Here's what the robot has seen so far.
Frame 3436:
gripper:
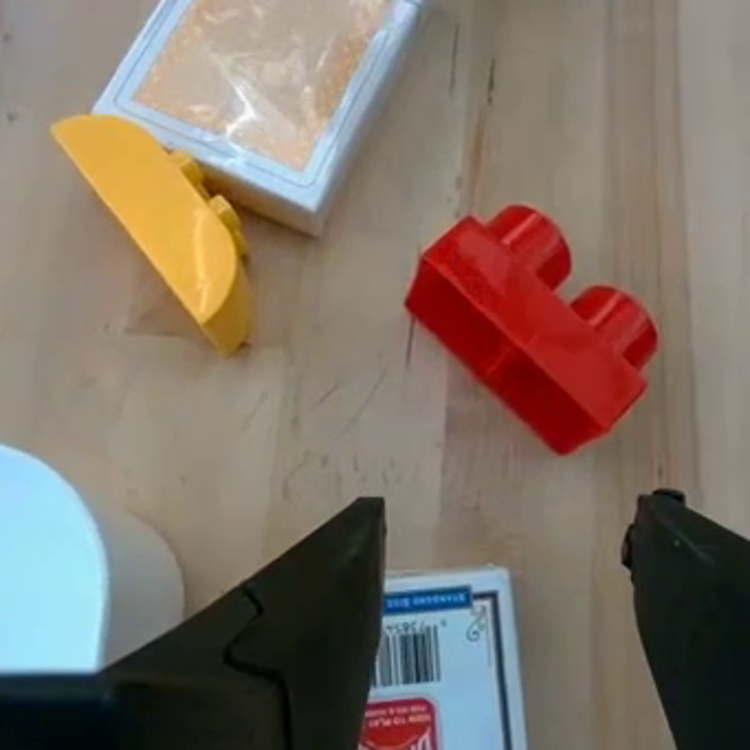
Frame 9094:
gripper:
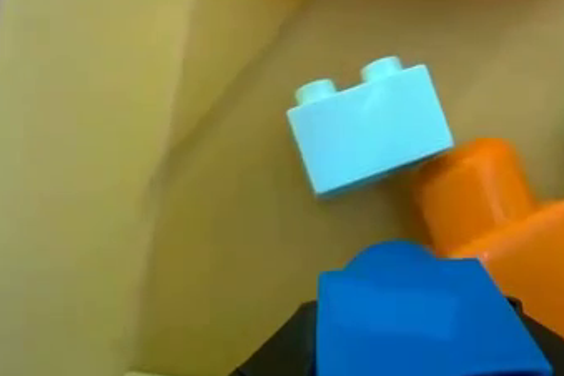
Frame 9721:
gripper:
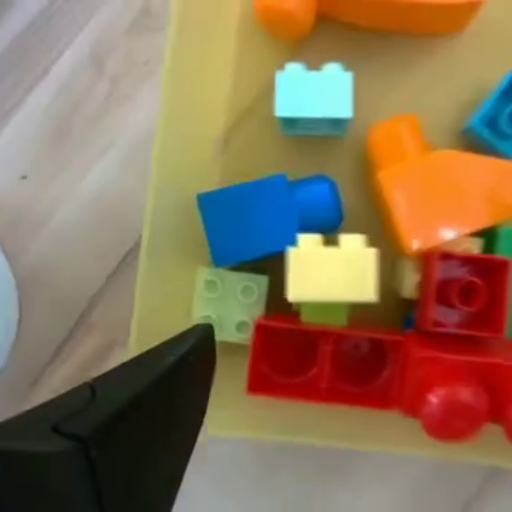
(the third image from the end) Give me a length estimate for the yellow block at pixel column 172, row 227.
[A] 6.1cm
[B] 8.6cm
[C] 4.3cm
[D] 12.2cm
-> A
